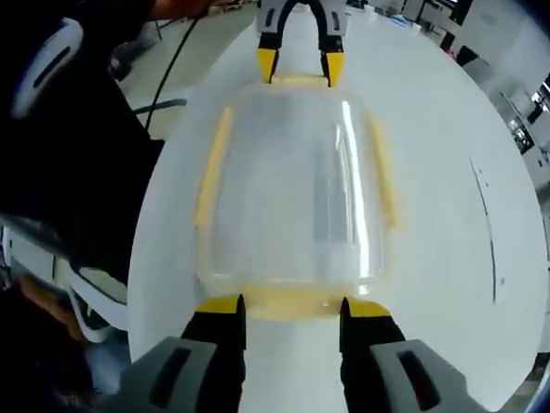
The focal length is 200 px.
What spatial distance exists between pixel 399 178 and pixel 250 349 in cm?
28.1

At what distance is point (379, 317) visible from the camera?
0.071 m

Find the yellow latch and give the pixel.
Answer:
[291, 304]

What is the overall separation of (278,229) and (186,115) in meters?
0.251

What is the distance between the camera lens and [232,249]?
192mm

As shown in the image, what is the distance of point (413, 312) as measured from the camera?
0.164 m

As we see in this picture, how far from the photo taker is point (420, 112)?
0.293 meters

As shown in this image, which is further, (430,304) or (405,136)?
(405,136)

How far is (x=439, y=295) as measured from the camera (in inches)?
6.58

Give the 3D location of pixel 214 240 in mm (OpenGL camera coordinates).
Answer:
(-64, -35, -198)

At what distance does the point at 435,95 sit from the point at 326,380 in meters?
0.656

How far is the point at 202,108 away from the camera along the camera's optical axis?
28.8 cm

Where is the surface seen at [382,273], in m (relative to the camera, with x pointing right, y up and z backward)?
(0.117, -0.073, -0.184)

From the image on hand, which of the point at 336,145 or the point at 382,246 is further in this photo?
the point at 336,145

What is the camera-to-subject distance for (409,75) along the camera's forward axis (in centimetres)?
36.0

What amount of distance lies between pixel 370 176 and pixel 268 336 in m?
0.210

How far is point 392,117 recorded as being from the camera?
27.9 centimetres

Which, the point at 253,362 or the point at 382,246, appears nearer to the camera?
the point at 253,362
